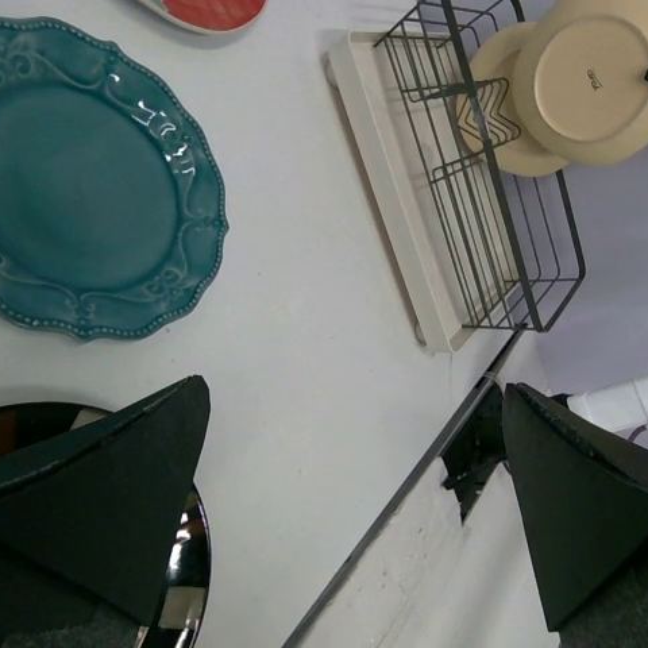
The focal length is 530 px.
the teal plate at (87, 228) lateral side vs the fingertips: left
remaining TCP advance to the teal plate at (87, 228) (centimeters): 19
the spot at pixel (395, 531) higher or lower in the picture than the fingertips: lower
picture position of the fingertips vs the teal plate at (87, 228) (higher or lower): lower
